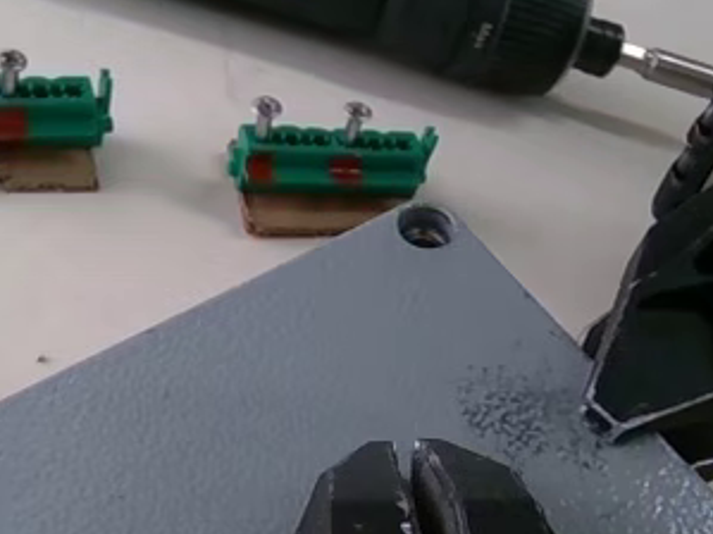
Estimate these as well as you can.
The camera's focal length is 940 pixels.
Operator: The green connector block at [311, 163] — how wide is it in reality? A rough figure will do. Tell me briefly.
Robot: The green connector block at [311, 163] measures 15 mm across.
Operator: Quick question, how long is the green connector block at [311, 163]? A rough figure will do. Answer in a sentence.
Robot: At full length, the green connector block at [311, 163] measures close to 47 mm.
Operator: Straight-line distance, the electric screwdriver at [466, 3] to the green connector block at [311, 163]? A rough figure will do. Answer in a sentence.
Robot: A straight line from the electric screwdriver at [466, 3] to the green connector block at [311, 163] would be 70 mm long.
